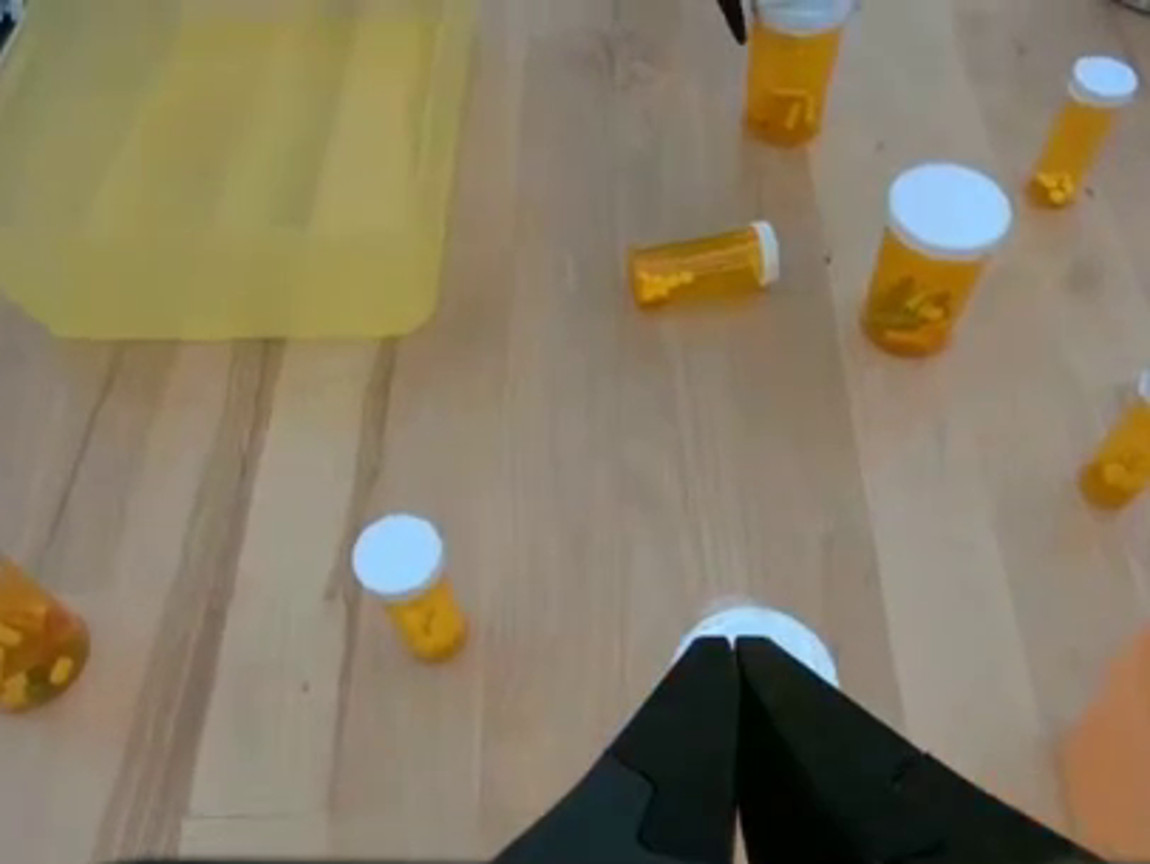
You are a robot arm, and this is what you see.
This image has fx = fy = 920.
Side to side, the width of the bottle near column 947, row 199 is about 37 millimetres.
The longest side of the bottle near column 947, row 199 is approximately 73 millimetres.
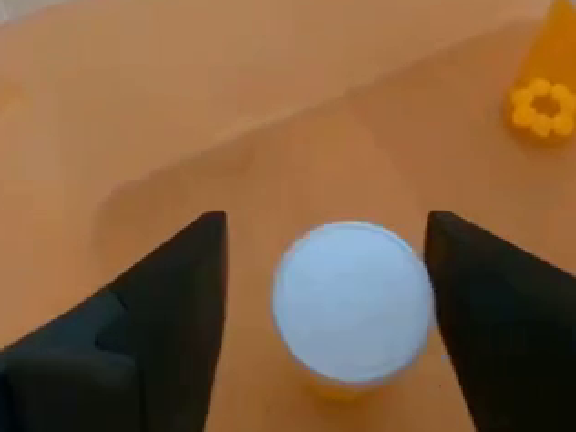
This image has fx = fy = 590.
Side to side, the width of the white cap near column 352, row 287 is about 24 millimetres.
